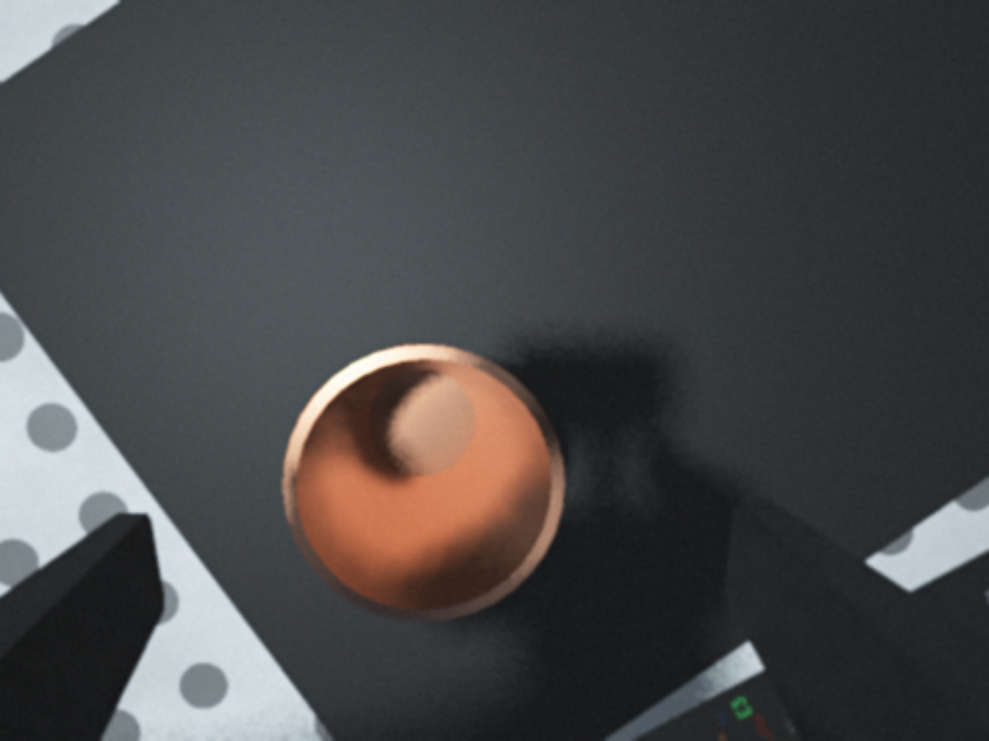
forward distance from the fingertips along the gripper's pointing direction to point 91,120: 0.19 m
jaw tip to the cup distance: 0.16 m
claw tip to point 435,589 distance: 0.08 m
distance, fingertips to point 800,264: 0.23 m
